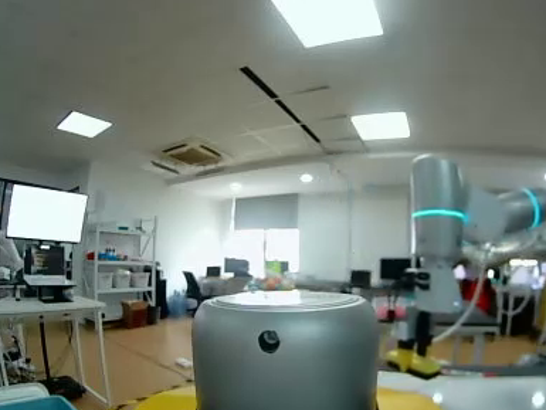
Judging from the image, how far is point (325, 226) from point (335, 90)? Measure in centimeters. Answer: 276.0
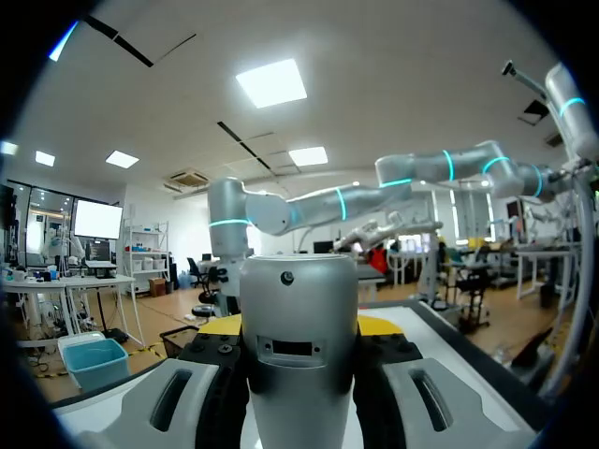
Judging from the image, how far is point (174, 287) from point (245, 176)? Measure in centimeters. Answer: 329.5
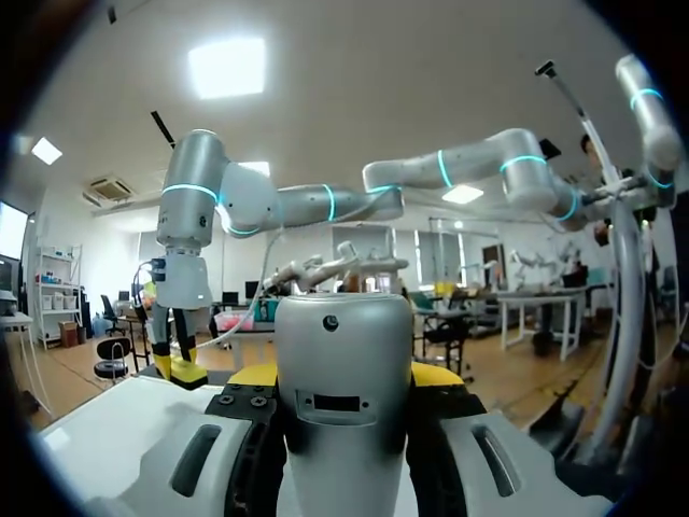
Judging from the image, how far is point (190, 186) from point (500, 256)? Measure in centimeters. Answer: 541.6
